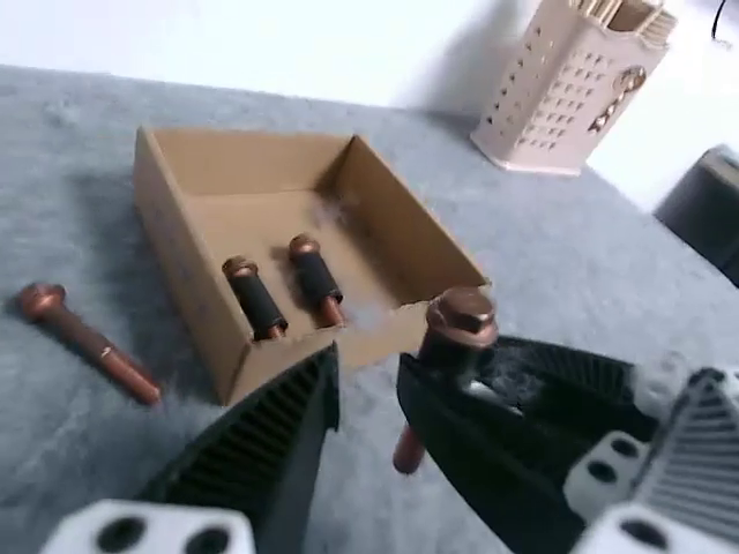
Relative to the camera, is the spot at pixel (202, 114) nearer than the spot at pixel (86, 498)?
No

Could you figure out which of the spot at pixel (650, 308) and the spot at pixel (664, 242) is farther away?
The spot at pixel (664, 242)

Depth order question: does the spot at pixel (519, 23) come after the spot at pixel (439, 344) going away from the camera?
Yes

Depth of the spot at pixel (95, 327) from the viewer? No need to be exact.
About 23 cm

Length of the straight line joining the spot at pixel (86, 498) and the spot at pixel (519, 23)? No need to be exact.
About 61 cm

